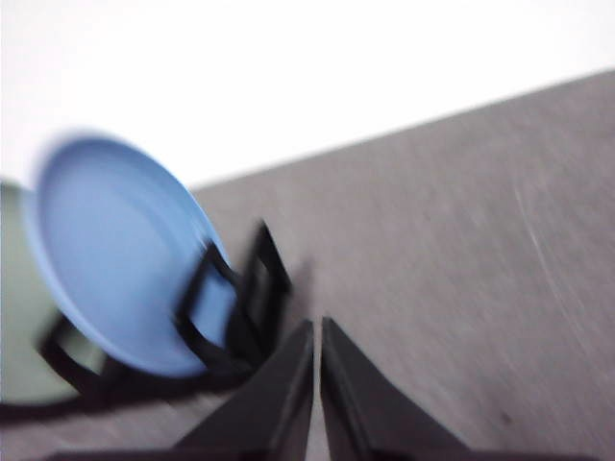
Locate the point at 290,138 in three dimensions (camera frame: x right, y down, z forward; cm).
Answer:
(-4.1, -15.2, 72.5)

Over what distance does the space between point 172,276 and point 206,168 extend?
0.402m

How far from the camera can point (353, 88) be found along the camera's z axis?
68.1 cm

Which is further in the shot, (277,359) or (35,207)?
(35,207)

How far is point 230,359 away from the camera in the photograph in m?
0.331

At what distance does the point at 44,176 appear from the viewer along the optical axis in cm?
29.2

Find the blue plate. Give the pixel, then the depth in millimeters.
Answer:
[121,254], 347 millimeters

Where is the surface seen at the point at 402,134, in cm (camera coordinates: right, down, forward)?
(13.7, -14.9, 68.5)

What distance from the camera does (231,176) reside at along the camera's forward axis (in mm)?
754

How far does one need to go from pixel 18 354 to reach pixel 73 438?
0.082 metres

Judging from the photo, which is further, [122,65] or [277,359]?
[122,65]

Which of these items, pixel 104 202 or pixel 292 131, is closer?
pixel 104 202

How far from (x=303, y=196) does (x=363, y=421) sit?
0.531 metres

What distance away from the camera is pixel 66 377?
0.350m

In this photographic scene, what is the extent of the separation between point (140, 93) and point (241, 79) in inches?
6.51

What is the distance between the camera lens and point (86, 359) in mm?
388

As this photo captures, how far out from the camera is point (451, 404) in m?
0.271

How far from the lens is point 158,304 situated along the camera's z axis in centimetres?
35.7
